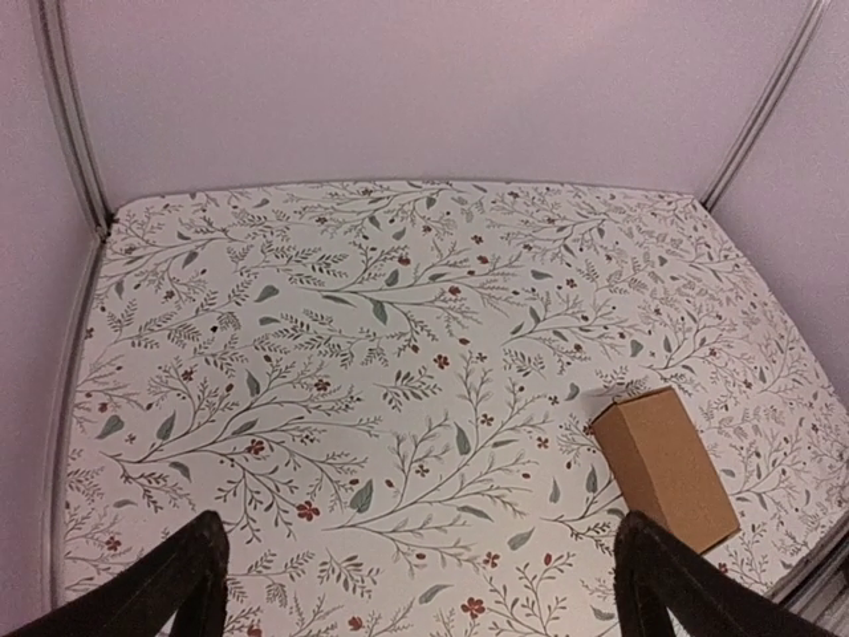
Checking: how far is the box near (650, 441) from my camera right now, in meters? A rough figure will do. Just the number.
0.39

Which way should the end effector shift to line up with the box near (650, 441), left or right?
right

